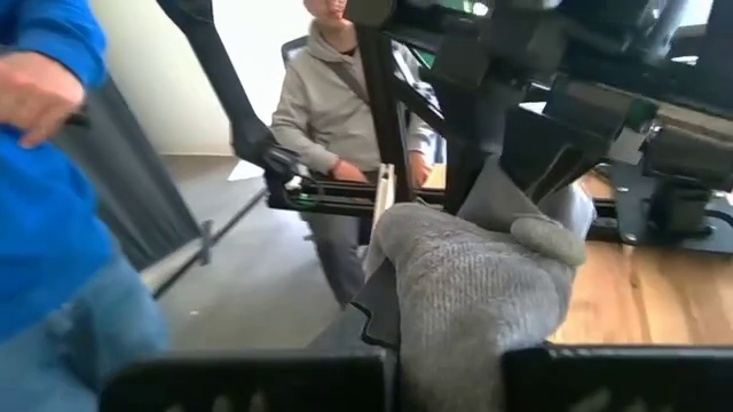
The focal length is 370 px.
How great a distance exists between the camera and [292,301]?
1.705 m

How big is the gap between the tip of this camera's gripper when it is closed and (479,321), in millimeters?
44

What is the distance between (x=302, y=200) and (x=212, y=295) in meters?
1.405

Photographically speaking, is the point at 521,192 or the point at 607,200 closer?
the point at 521,192

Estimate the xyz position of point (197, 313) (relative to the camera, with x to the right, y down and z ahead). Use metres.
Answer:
(-0.838, 0.508, 1.774)

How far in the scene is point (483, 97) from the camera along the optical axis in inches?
5.14

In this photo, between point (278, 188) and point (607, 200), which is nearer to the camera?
point (607, 200)

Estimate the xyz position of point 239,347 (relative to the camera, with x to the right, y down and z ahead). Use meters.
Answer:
(-0.552, 0.586, 1.545)

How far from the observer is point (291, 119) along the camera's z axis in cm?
131.7

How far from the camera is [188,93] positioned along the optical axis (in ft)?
9.544

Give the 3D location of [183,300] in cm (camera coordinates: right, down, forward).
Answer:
(-95.7, 47.3, 187.6)

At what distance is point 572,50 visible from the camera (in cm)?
11.6

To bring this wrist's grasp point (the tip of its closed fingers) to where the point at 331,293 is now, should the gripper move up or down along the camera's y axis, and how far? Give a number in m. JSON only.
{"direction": "down", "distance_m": 0.375}

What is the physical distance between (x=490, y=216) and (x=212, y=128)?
333.6cm

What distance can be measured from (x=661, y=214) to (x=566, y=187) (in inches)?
17.85

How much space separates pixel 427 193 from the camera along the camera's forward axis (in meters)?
0.623

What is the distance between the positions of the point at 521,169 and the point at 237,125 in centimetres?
58.1

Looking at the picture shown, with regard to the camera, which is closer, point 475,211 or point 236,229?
point 475,211

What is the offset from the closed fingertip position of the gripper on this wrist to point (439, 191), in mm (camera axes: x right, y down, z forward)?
(105, -46, 524)

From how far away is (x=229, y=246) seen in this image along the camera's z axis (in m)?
2.191

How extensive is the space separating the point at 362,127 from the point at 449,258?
1.292m

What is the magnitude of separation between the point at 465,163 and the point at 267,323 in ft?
5.406

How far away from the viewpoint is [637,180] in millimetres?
540

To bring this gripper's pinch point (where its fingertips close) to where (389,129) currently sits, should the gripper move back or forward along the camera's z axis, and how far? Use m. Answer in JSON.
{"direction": "forward", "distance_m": 0.428}

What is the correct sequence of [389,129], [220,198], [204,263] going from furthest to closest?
[220,198], [204,263], [389,129]

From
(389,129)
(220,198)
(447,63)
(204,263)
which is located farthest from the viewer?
(220,198)

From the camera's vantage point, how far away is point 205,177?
3.069 m
